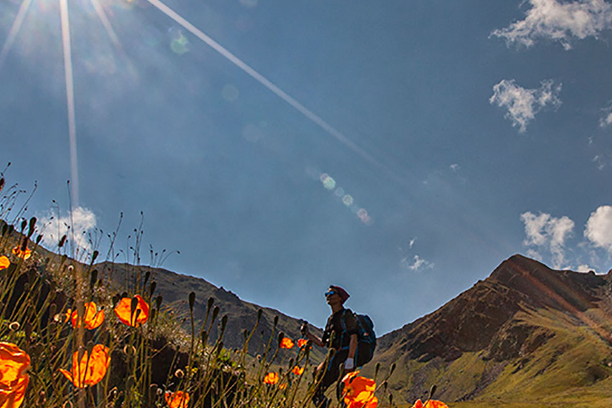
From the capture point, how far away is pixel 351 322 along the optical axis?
22.3 ft

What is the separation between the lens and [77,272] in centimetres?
645

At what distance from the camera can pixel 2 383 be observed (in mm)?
2064

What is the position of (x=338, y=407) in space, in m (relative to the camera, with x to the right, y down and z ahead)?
(0.19, 1.06, 2.47)

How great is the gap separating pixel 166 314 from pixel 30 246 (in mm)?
2229

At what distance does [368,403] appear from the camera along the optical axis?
96.2 inches

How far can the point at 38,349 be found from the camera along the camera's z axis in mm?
2953

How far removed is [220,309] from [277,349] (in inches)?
36.7

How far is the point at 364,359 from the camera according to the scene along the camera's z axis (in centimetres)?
694

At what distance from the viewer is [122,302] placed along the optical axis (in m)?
2.44

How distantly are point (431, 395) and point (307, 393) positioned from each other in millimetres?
1036

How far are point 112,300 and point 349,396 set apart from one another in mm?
2240

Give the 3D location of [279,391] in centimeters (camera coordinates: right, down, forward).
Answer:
(-13, 113, 289)

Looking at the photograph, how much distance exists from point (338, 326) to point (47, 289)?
415 cm

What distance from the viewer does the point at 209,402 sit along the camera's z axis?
18.8ft

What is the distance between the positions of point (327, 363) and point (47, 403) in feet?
4.81

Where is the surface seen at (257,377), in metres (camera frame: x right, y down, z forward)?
(-0.28, 1.12, 3.12)

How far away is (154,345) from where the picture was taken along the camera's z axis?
6.84 m
